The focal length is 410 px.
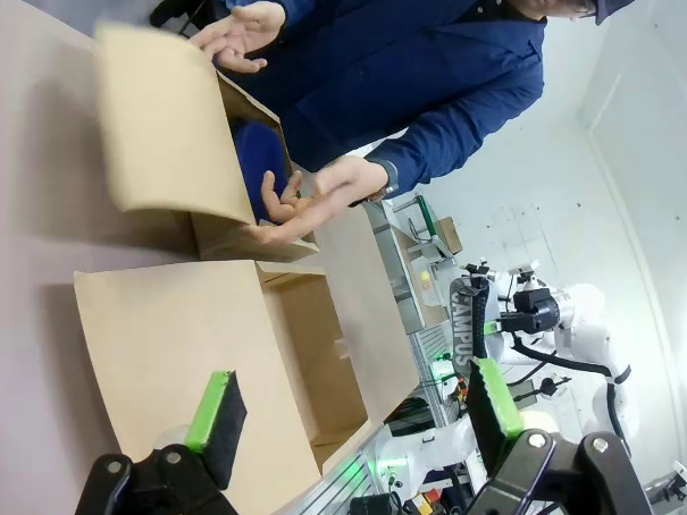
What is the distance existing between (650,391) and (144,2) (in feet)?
15.075

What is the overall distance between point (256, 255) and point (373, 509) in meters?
0.653

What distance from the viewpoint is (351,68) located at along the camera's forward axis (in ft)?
2.299

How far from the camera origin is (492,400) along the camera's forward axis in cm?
11.0

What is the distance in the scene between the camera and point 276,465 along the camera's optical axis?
0.347 m

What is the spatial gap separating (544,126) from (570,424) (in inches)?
107.80

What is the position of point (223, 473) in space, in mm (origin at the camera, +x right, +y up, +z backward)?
(-34, -61, -102)

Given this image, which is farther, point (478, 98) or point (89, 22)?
point (89, 22)

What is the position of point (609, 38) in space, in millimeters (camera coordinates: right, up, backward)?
(2182, 1823, -2549)

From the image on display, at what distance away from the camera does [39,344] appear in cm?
24.8

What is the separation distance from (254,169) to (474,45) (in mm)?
441

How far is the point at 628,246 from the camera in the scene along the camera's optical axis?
3044mm

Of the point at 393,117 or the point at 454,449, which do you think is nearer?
the point at 393,117

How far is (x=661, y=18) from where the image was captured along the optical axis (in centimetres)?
189.3

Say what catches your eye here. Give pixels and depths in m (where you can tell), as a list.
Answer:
- larger box (315, 346): 0.595 m
- smaller box (158, 129)

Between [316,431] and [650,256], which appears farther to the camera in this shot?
[650,256]

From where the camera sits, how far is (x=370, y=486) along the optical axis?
94.3 cm

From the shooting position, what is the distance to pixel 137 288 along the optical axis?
0.304 meters
